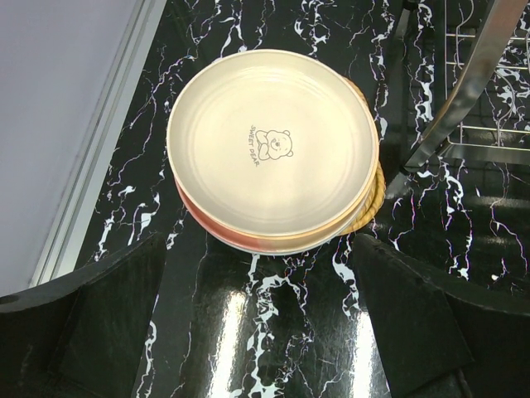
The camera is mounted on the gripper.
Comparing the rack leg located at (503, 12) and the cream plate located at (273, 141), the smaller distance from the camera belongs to the rack leg.
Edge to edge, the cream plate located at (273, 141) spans 19.7 centimeters.
